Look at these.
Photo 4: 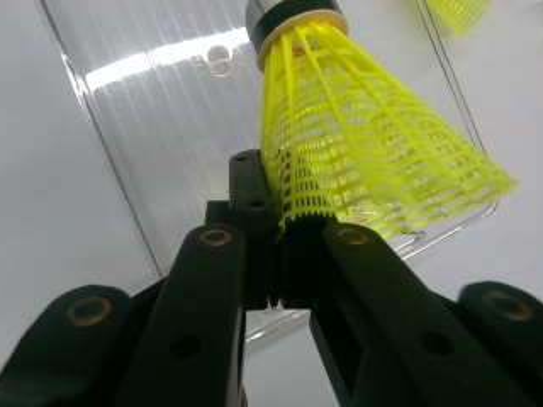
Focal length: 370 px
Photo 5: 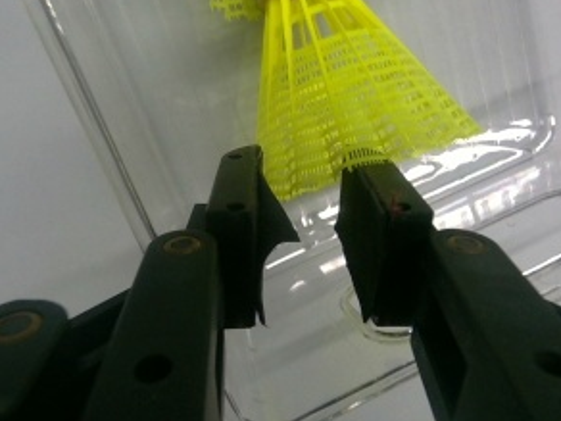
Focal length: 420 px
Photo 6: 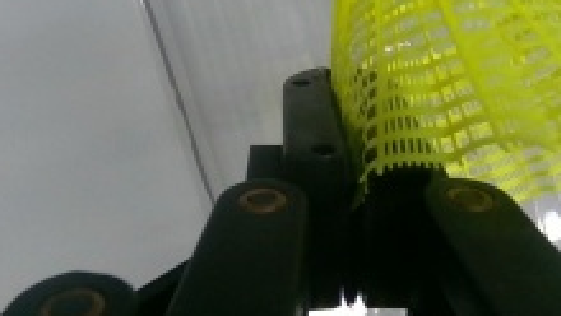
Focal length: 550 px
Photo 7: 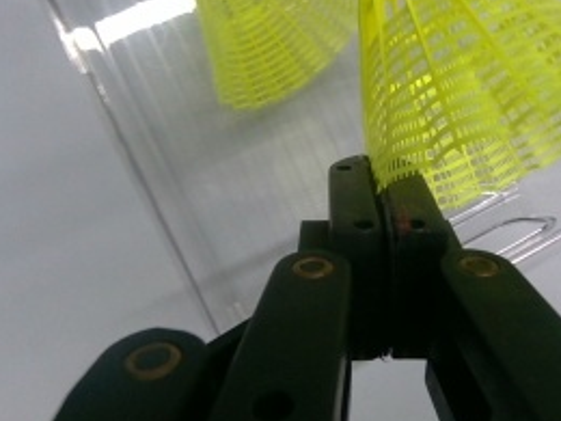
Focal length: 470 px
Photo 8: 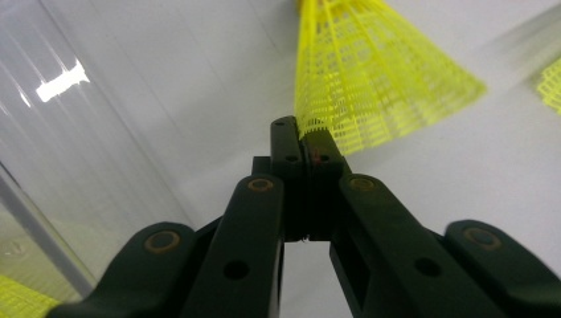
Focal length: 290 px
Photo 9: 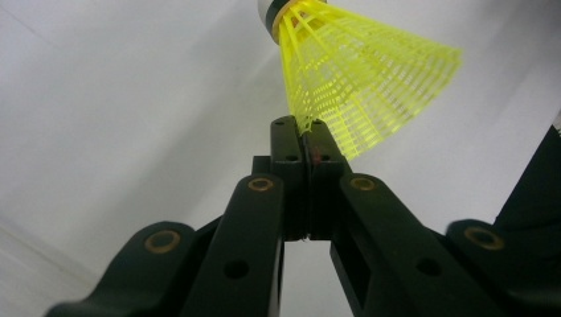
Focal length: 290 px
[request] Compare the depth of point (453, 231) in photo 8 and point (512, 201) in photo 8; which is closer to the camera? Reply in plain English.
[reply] Checking point (453, 231) in photo 8 against point (512, 201) in photo 8, the one with less depth is point (453, 231) in photo 8.
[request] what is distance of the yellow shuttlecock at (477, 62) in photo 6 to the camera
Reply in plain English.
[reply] The range from the camera to the yellow shuttlecock at (477, 62) in photo 6 is 9.0 cm.
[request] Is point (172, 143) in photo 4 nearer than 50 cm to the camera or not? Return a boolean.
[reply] True
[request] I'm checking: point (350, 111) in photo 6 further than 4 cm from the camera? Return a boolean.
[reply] True
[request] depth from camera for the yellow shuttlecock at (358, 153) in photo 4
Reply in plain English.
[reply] In camera coordinates, the yellow shuttlecock at (358, 153) in photo 4 has a depth of 9.2 cm.
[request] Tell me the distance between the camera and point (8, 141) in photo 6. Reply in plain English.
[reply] The camera is separated from point (8, 141) in photo 6 by 18.4 cm.
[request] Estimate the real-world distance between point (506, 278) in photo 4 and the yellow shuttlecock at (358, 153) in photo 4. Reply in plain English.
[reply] The actual distance between point (506, 278) in photo 4 and the yellow shuttlecock at (358, 153) in photo 4 is close to 24.4 cm.
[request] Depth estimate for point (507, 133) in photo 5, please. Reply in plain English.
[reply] Seen from the camera, point (507, 133) in photo 5 lies at a depth of 16.8 cm.
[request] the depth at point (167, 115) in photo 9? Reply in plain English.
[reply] The depth of point (167, 115) in photo 9 is 14.9 cm.
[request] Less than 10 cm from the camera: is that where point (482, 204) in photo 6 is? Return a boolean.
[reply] True
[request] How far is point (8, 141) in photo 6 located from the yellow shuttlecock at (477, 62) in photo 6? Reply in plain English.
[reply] The estimated distance from the yellow shuttlecock at (477, 62) in photo 6 to point (8, 141) in photo 6 is 15.4 cm.
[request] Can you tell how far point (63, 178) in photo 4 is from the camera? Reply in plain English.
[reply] The distance from the camera to point (63, 178) in photo 4 is 18.8 cm.
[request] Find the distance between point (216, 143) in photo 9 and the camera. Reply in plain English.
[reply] The depth of point (216, 143) in photo 9 is 15.5 cm.
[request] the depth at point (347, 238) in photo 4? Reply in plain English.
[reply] The camera depth at point (347, 238) in photo 4 is 8.2 cm.
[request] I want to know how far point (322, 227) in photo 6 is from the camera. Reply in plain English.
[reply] The camera depth at point (322, 227) in photo 6 is 8.6 cm.
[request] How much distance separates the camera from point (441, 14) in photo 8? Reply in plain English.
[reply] Point (441, 14) in photo 8 is at a depth of 13.8 cm.
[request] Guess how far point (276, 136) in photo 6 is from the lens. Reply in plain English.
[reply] As far as I can tell, point (276, 136) in photo 6 is 19.3 cm from the camera.
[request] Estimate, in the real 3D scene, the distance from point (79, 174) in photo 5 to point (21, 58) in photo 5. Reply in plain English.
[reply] Between point (79, 174) in photo 5 and point (21, 58) in photo 5, the distance is 3.7 cm.
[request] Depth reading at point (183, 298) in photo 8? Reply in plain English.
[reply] The z-distance from the camera to point (183, 298) in photo 8 is 5.4 cm.
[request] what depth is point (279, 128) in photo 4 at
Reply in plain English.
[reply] The camera is separated from point (279, 128) in photo 4 by 10.0 cm.
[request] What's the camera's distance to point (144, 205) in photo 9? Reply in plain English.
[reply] Point (144, 205) in photo 9 appears at a camera distance of 14.5 cm.
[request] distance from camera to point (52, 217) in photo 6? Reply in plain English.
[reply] Point (52, 217) in photo 6 appears at a camera distance of 18.6 cm.
